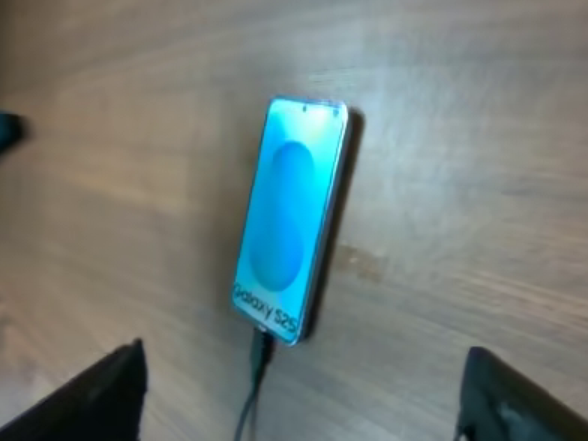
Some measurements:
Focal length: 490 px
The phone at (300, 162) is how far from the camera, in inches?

Roughly 11.5in from the viewpoint.

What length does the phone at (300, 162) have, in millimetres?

About 144mm, I think.

